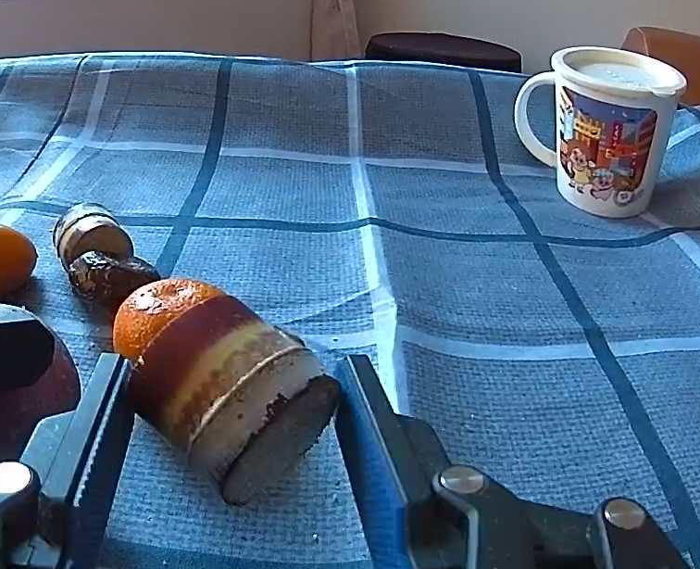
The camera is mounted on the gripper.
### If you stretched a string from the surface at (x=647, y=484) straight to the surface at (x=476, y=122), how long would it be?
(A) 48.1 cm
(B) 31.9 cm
B

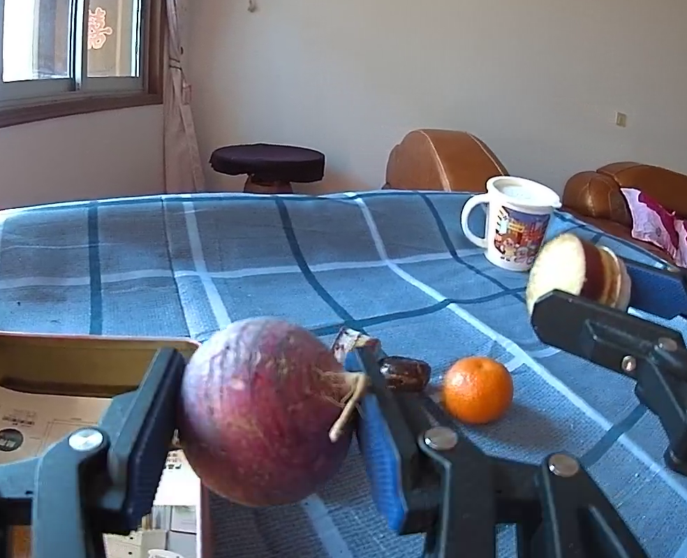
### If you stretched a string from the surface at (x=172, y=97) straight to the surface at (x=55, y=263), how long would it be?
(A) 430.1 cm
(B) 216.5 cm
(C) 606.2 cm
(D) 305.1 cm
B

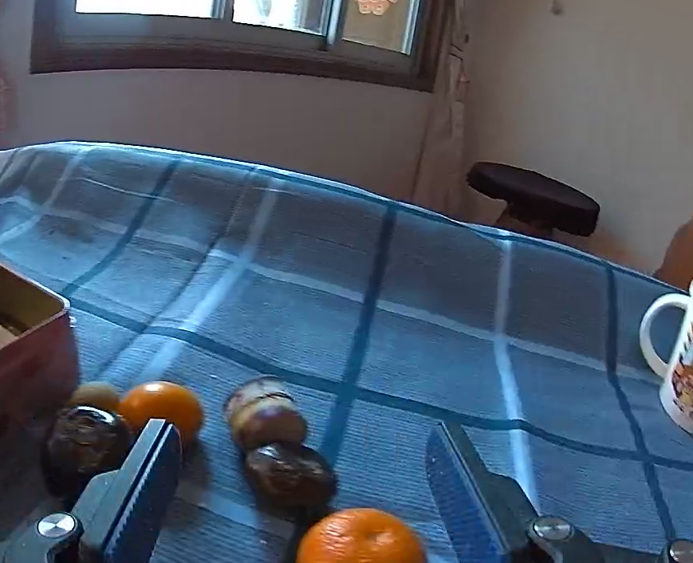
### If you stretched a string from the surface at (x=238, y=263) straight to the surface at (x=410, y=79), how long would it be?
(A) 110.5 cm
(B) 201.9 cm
B

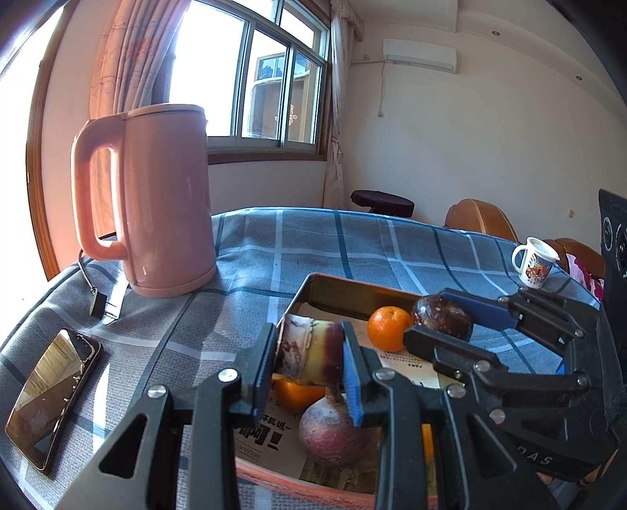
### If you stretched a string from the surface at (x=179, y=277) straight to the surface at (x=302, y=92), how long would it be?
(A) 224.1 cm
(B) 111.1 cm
A

